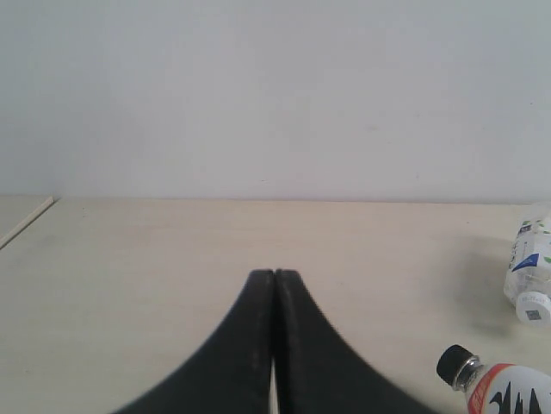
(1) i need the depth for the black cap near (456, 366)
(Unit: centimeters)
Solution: Roughly 33.1 cm.
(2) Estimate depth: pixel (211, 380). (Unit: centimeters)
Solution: The camera is 6.6 cm from pixel (211, 380).
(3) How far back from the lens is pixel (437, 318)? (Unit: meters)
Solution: 0.441 m from the camera.
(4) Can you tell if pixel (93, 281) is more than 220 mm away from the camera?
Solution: yes
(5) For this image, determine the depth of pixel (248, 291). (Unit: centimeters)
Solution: 10.0 cm or so.
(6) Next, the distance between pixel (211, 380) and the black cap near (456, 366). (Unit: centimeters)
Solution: Estimated: 32.3 cm.
